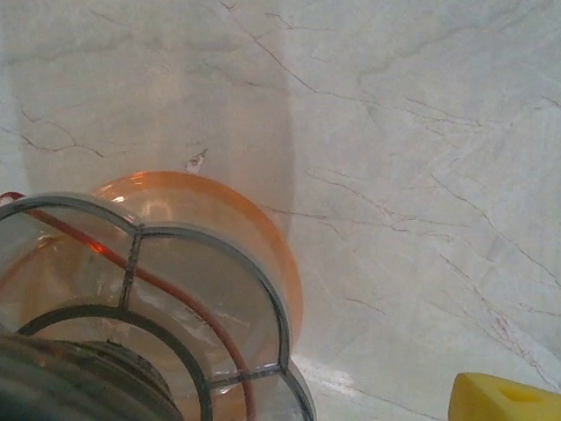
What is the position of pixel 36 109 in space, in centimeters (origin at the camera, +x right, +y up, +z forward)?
(-9.6, 4.0, 18.0)

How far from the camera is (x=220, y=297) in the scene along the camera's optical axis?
3.77 inches

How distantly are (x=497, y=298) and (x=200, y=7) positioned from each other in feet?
0.555

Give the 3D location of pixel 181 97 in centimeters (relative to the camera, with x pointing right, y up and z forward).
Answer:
(-3.9, 4.4, 17.9)

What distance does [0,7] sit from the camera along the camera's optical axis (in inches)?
6.86

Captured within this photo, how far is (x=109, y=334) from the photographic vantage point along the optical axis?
9.6 cm

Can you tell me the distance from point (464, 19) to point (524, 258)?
100mm

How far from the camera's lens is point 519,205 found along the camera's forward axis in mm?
186

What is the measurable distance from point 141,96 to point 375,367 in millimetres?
149

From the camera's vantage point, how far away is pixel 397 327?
19.3 centimetres

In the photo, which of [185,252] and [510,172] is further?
[510,172]

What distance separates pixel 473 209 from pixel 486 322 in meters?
0.050

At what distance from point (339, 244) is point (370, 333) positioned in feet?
0.137

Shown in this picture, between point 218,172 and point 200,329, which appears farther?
point 218,172

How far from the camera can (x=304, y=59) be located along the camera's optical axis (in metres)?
0.178

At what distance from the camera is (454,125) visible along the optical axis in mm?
181

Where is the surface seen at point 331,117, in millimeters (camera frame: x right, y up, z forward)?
(20, 37, 181)

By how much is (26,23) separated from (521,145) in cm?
19.9

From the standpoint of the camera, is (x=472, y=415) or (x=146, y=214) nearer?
(x=472, y=415)

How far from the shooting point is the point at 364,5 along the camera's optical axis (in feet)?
0.574

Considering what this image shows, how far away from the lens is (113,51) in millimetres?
177
